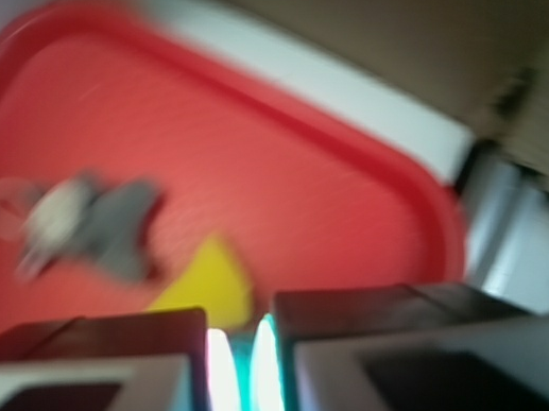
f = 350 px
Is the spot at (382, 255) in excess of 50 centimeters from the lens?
No
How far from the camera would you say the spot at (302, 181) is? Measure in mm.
The spot at (302, 181) lies at roughly 200 millimeters from the camera.
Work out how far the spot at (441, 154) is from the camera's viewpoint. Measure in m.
The camera is separated from the spot at (441, 154) by 0.215 meters.
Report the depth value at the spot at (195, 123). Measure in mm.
Measured from the camera, the spot at (195, 123) is 202 millimeters away.
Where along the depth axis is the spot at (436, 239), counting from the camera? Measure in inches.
The range from the camera to the spot at (436, 239) is 7.4 inches.
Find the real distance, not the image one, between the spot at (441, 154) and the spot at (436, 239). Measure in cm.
Straight-line distance, the spot at (441, 154) to the spot at (436, 239): 5.8 centimeters.
